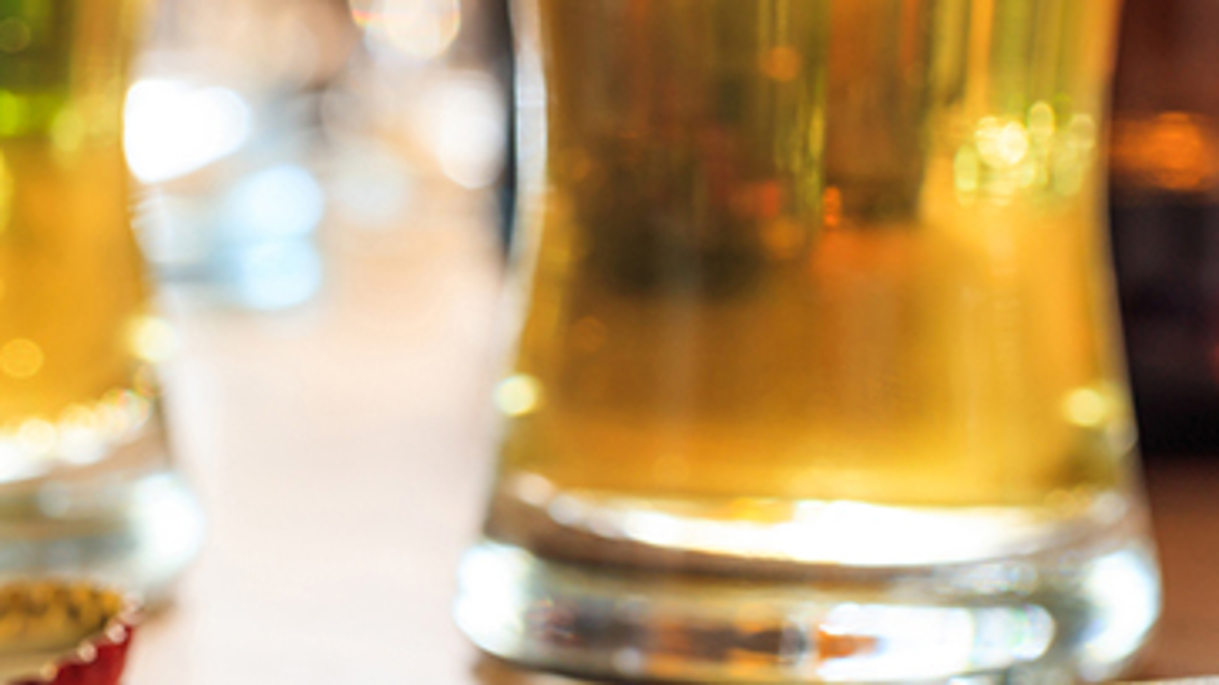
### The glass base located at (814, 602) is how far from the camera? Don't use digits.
Forty-one centimetres.

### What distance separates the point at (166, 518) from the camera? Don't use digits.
Forty-seven centimetres.

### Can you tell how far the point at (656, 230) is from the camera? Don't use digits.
Forty-one centimetres.

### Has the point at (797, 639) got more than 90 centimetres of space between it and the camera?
No.

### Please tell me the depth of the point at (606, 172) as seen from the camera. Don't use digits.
Forty-one centimetres.

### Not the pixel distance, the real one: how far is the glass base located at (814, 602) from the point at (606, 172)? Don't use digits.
Five centimetres.

